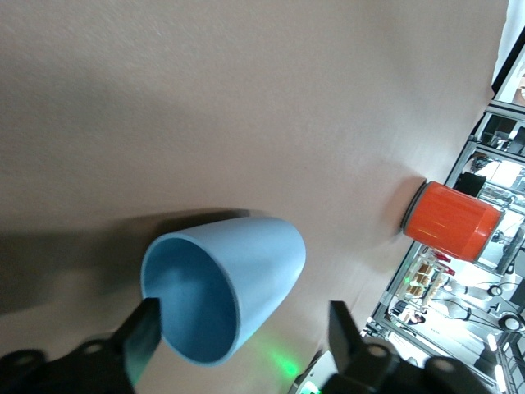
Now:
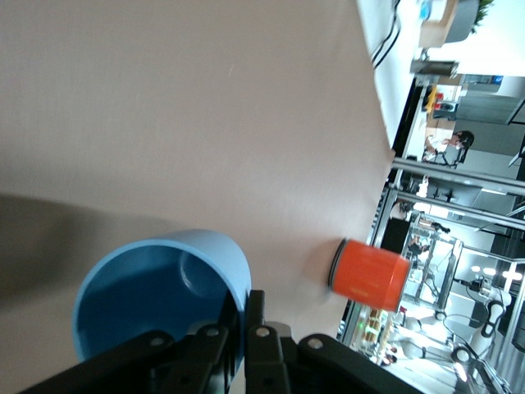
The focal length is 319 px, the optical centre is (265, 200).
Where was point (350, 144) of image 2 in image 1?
[466, 67]
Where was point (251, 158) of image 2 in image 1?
[396, 46]
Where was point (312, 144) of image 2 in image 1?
[441, 51]
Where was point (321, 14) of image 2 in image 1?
out of view
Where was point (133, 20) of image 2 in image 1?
out of view
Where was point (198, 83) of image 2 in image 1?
out of view
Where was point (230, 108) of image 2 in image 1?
out of view
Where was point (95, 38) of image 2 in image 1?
out of view
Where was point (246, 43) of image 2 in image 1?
out of view
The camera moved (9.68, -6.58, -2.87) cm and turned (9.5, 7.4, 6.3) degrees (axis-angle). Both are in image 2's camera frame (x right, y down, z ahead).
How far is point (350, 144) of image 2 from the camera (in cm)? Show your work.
Match in image 1: (466, 67)
Lens distortion: small
With the camera's turn undone = (466, 67) rotated by (-9.5, -7.4, -6.3) degrees = (393, 115)
Disparity in x = 393 - 350 = 43 px
Pixels from centre = 393 - 265 = 128 px
Depth = (focal length * move right - pixels from centre * move ahead) / disparity = (319 * 9.68 - 128 * (-2.87)) / 43 = (3087.92 - (-367.36)) / 43 = 3455.28 / 43 = 80.4 cm
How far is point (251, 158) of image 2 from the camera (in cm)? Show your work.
Match in image 1: (396, 46)
Lens distortion: small
With the camera's turn undone = (396, 46) rotated by (-9.5, -7.4, -6.3) degrees = (331, 102)
Disparity in x = 331 - 251 = 80 px
Pixels from centre = 331 - 265 = 66 px
Depth = (focal length * move right - pixels from centre * move ahead) / disparity = (319 * 9.68 - 66 * (-2.87)) / 80 = (3087.92 - (-189.42)) / 80 = 3277.34 / 80 = 41.0 cm
